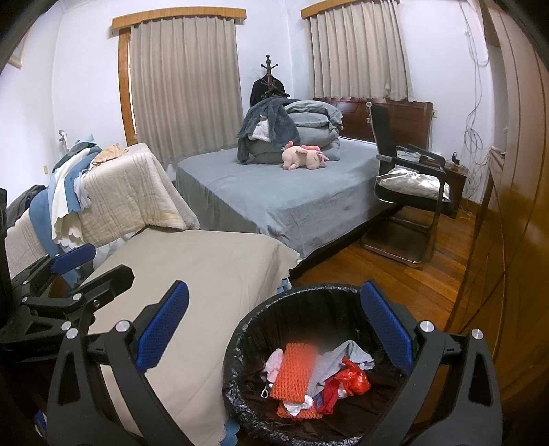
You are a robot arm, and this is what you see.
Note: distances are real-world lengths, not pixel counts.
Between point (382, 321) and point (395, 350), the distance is 2cm.
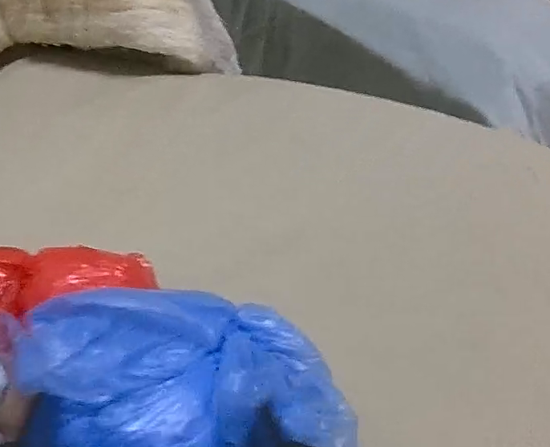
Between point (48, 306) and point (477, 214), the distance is 19cm.
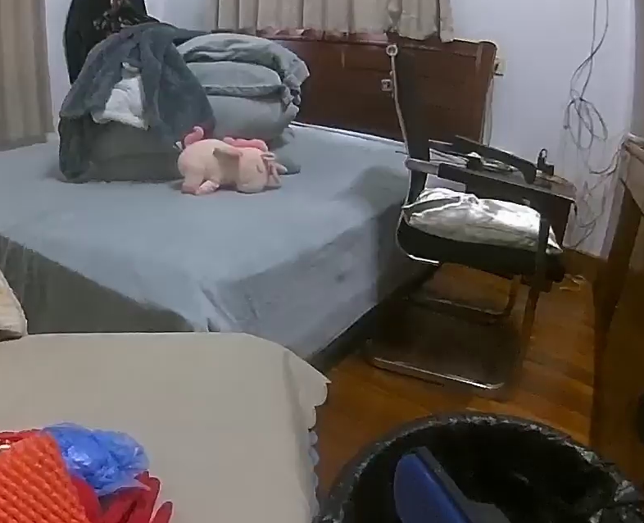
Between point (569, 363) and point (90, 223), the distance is 163cm.
